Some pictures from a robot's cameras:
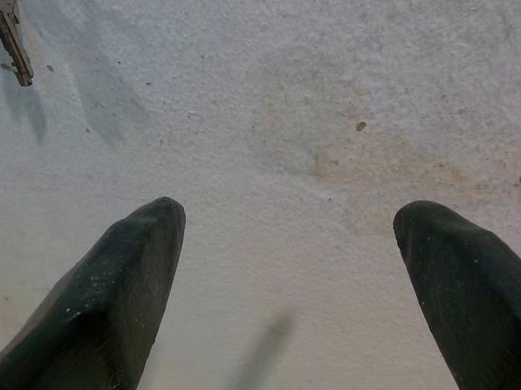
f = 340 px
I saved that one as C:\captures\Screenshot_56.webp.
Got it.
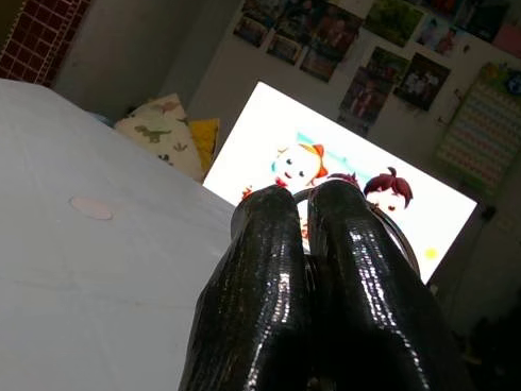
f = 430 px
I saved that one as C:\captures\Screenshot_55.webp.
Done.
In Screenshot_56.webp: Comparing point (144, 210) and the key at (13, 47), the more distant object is the key at (13, 47).
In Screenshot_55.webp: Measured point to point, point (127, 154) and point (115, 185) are 8 in apart.
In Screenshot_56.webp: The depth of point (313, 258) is 7 in.
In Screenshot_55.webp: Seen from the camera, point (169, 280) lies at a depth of 16 in.
